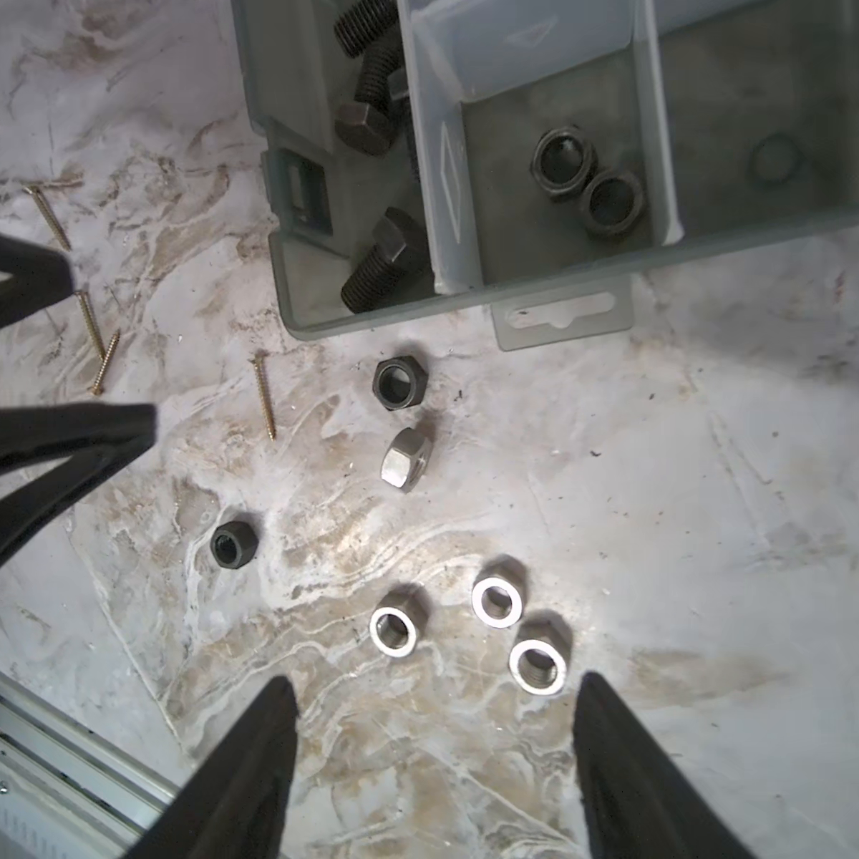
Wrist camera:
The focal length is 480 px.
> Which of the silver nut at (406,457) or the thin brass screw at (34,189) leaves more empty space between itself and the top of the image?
The silver nut.
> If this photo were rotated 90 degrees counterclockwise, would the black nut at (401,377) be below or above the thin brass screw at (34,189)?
Above.
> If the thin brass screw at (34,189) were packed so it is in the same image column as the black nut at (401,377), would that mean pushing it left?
No.
